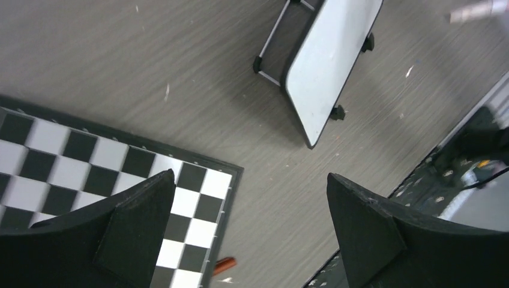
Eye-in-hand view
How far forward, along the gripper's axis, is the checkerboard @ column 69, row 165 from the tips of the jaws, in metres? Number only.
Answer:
0.104
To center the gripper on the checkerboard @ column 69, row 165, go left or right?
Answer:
left
